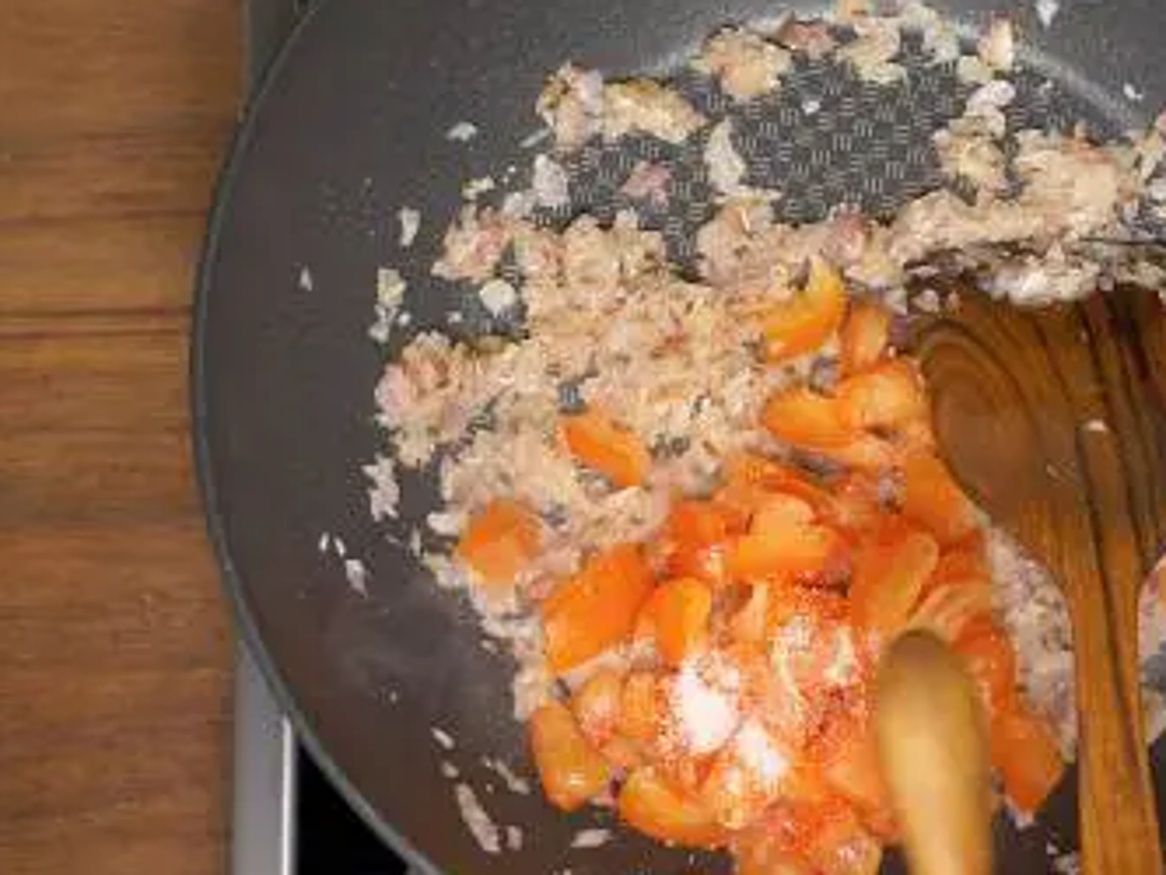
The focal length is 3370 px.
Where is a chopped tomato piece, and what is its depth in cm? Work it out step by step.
Location: (597, 607)
Edges: (547, 663), (642, 554)
Size in pixels = √((642 - 547)² + (663 - 554)²) = 145 px
True size ≈ 3.2 cm
Depth = focal length · true size / size in pixels = 3370 · 3.2 / 145 = 74.4 cm
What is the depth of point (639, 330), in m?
0.777
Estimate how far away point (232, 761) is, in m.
0.741
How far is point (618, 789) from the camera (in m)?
0.748
